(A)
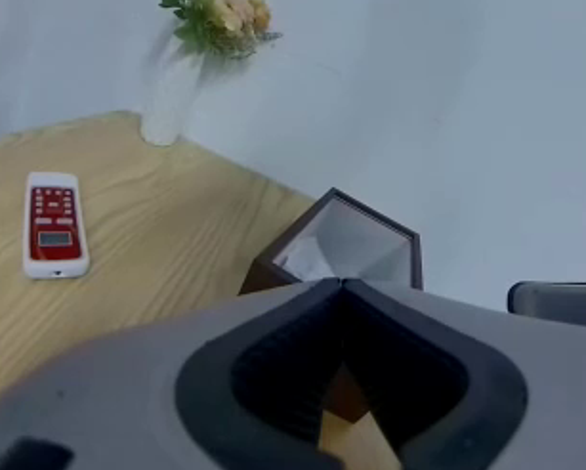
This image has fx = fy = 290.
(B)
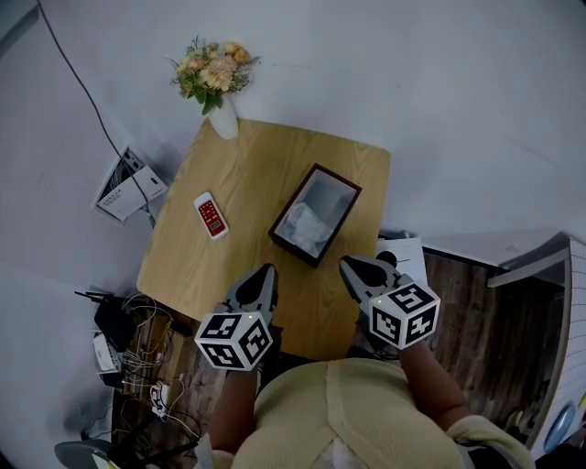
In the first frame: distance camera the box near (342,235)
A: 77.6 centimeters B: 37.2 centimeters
B
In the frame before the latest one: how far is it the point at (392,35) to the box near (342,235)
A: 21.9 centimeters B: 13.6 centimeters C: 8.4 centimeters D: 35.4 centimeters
D
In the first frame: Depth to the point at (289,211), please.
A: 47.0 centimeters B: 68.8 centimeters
A
